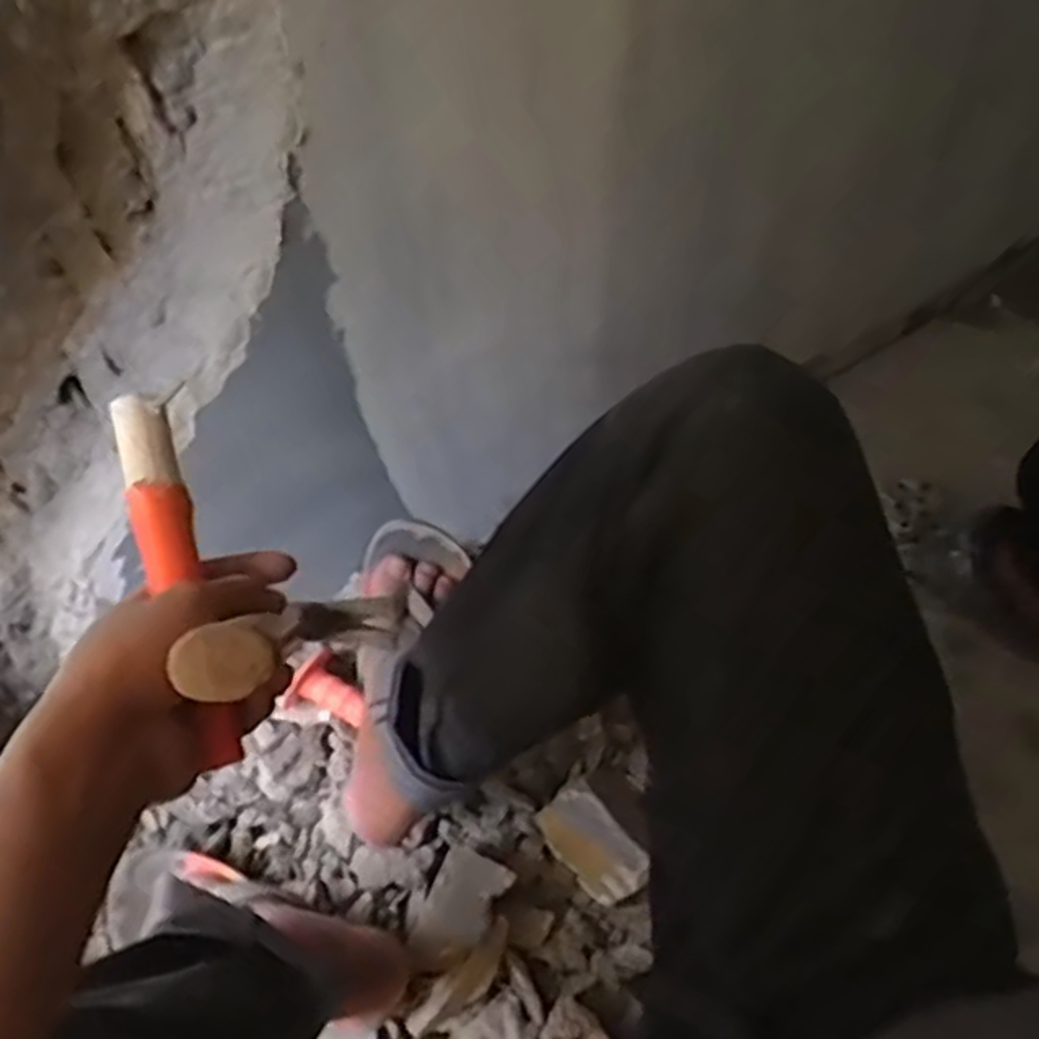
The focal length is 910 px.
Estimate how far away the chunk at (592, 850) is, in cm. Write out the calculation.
Endpoints: (553, 799), (636, 894)
Physical span ≈ 11.6 cm
Span in pixels = √((636 - 553)² + (894 - 799)²) = 126 px
Distance = focal length × physical span / span in pixels = 910 × 11.6 / 126 = 83.8 cm
